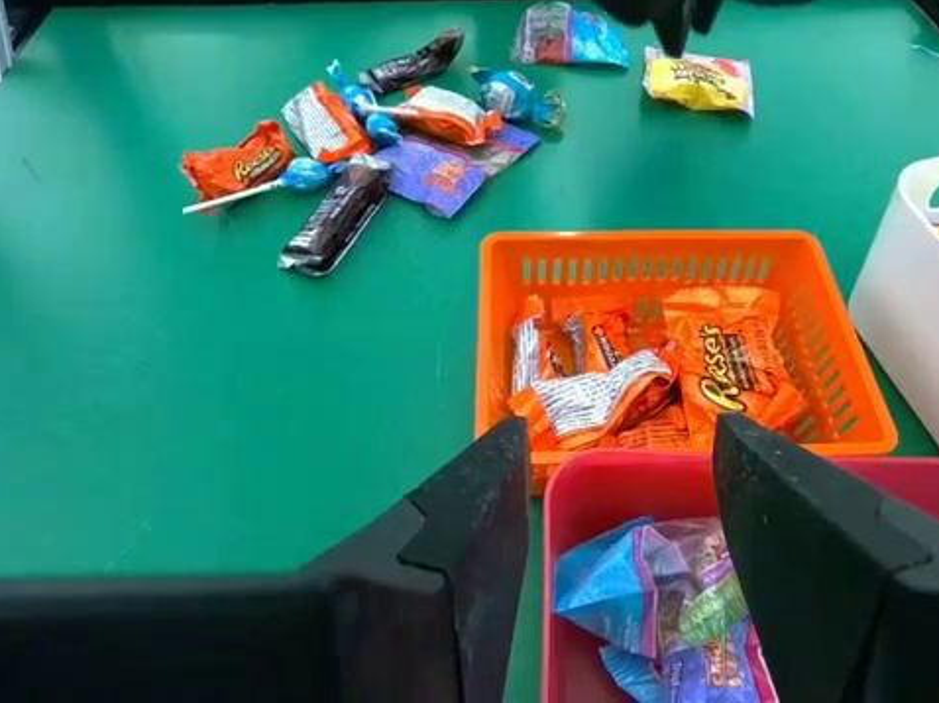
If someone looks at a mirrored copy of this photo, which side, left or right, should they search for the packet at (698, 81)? Left
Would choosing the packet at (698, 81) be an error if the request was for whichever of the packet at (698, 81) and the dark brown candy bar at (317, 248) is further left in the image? Yes
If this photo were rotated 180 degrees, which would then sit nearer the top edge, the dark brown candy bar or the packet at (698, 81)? The dark brown candy bar
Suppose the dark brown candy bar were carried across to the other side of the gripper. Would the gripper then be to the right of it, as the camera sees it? No
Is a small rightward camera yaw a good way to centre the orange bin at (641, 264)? Yes
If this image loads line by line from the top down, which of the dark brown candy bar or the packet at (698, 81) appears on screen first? The packet
